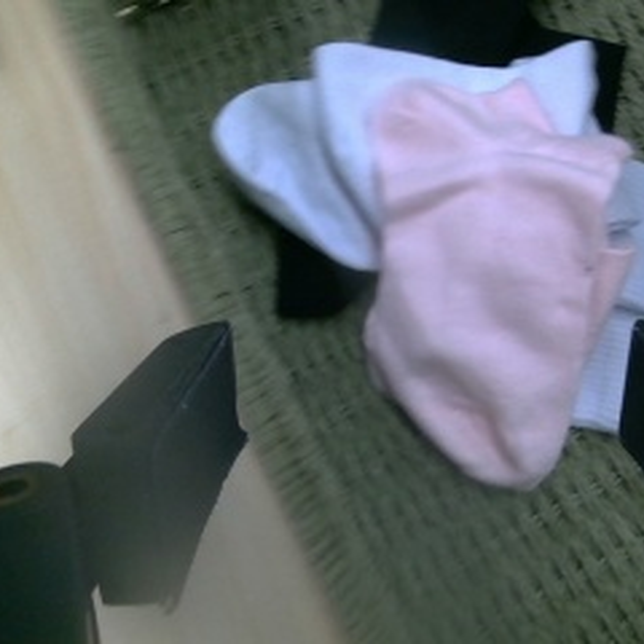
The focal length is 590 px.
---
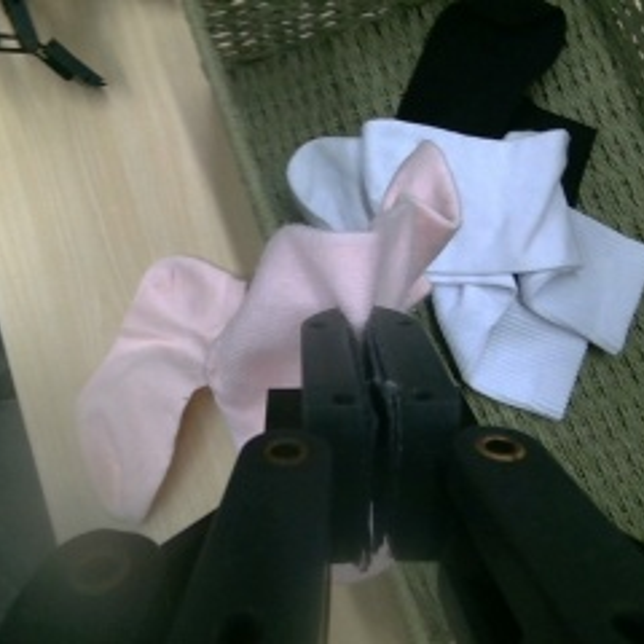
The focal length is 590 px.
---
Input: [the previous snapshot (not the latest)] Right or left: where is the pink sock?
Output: Right.
